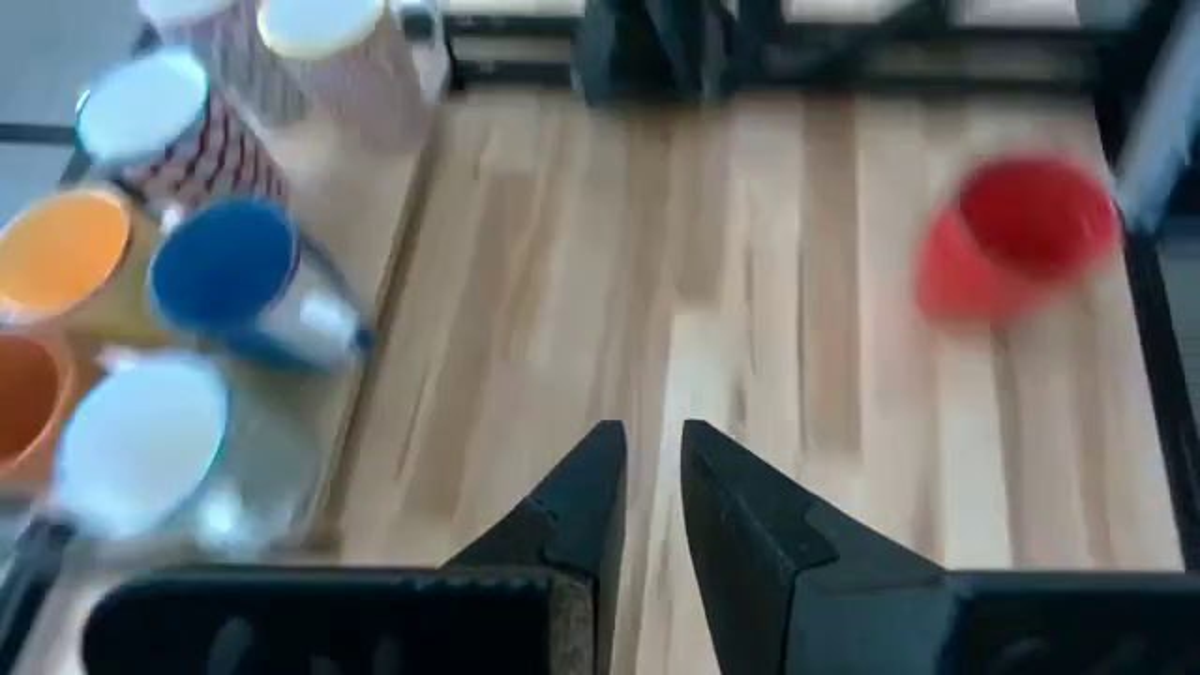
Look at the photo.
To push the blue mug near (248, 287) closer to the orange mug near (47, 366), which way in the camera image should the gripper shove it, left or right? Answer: left
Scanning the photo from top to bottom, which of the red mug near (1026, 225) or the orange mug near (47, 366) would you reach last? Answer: the orange mug
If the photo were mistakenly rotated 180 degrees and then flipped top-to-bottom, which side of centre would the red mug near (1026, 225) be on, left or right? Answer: left
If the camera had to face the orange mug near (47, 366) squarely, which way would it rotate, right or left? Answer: left
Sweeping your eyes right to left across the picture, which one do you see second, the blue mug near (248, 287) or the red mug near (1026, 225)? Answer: the blue mug
